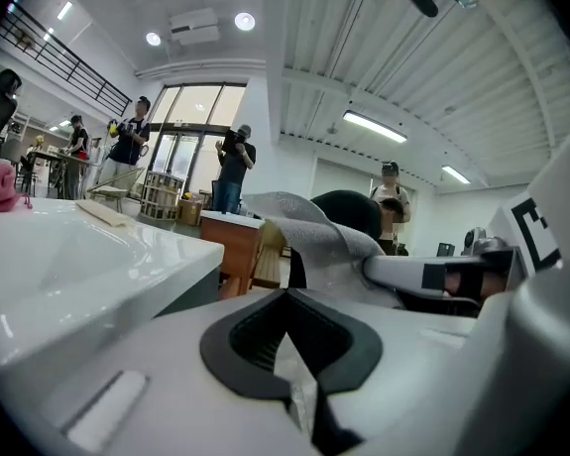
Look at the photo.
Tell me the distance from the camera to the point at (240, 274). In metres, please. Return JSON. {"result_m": 0.96}
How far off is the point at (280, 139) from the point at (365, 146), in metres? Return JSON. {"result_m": 2.13}
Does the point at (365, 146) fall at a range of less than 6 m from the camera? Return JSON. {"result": true}
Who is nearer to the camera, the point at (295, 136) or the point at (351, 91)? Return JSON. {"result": "point at (351, 91)"}
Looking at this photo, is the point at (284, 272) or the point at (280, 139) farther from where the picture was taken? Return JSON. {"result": "point at (280, 139)"}
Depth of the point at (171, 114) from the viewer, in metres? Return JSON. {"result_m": 3.33}
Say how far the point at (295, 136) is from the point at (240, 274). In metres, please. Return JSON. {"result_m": 3.62}
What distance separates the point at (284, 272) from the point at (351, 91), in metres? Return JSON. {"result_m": 2.86}
